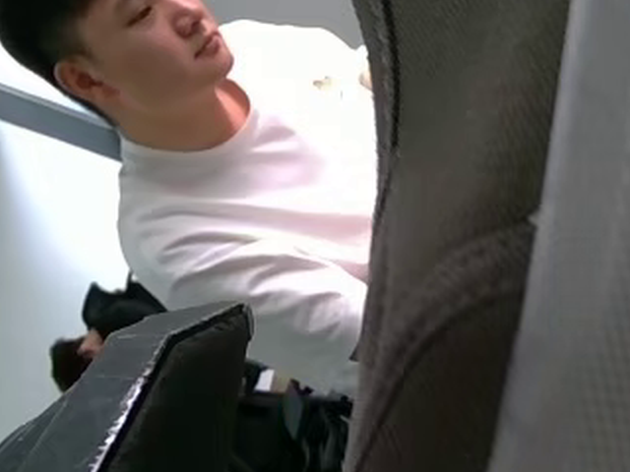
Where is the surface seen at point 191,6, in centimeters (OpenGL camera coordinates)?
(-13.1, 25.0, -90.1)

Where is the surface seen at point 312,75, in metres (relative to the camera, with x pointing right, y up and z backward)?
(0.000, 0.209, -1.052)

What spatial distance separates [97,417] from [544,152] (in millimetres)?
57

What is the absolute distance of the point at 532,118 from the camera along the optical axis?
0.094 meters

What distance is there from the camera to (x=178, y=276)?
0.913m

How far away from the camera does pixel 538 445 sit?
0.271 feet

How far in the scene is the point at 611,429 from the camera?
79 millimetres

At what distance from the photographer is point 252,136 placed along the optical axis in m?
0.967

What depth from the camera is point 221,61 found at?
3.004 feet

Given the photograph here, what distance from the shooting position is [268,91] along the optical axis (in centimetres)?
100.9

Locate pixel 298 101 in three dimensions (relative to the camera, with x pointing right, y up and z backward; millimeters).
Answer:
(-18, 169, -1014)

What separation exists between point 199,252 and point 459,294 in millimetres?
830

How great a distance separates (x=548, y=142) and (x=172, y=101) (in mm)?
858

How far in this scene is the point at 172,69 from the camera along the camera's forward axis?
90.0 cm

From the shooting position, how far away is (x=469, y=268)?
0.319 feet
